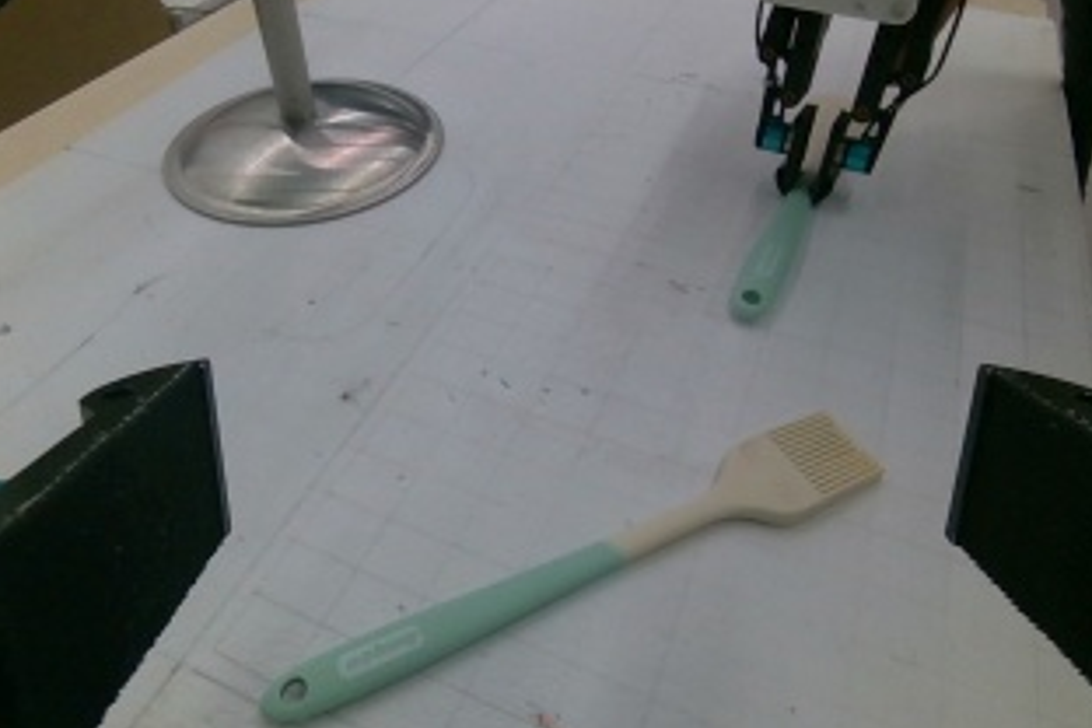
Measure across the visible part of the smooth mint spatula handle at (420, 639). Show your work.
Real size ≈ 11.1 cm
Opposite edges: (263, 710), (621, 550)
Apparent size = √((621 − 263)² + (710 − 550)²) = 392 px
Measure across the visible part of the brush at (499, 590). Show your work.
Real size ≈ 19.7 cm
Opposite edges: (277, 680), (855, 447)
Apparent size = √((855 − 277)² + (680 − 447)²) = 623 px
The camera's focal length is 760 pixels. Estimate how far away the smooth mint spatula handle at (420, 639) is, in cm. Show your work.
Distance from the camera = focal length × real size ÷ apparent size = 760 × 11.1 ÷ 392 = 21.5 cm
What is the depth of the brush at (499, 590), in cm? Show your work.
Distance from the camera = focal length × real size ÷ apparent size = 760 × 19.7 ÷ 623 = 24.0 cm
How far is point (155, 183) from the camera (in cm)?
39.0
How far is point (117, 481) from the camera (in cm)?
7.3
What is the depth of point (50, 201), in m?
0.380
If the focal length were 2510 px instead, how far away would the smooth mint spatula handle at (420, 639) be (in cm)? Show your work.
Distance from the camera = focal length × real size ÷ apparent size = 2510 × 11.1 ÷ 392 = 71.1 cm
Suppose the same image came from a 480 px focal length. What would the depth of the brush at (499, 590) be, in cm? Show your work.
Distance from the camera = focal length × real size ÷ apparent size = 480 × 19.7 ÷ 623 = 15.2 cm
